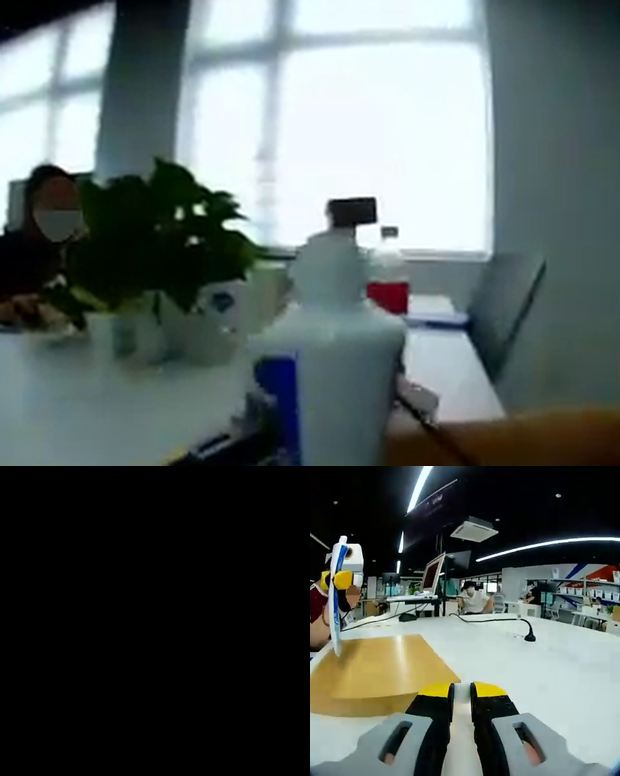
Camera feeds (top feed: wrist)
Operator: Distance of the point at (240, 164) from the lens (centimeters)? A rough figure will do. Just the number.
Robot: 262
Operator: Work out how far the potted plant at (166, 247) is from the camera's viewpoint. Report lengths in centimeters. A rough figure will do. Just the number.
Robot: 83
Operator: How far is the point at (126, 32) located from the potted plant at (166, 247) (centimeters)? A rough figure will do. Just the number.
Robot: 263
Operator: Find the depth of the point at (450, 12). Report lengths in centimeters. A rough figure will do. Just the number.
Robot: 231
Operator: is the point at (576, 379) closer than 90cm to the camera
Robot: No.
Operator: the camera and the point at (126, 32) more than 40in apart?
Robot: Yes.
